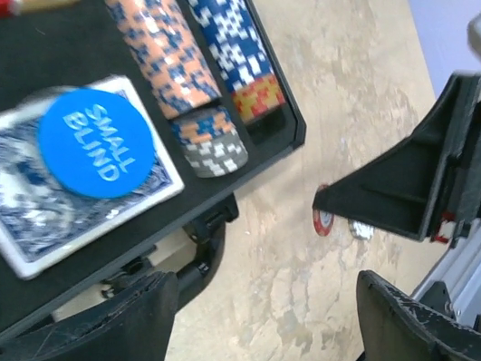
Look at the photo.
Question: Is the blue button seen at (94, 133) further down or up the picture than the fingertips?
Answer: In the picture, the blue button seen at (94, 133) appears further up.

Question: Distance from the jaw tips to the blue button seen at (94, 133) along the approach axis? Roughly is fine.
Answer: Approx. 6 cm.

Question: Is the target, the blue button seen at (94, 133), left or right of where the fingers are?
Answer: Left, I think.

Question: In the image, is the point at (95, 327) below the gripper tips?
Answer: Yes.

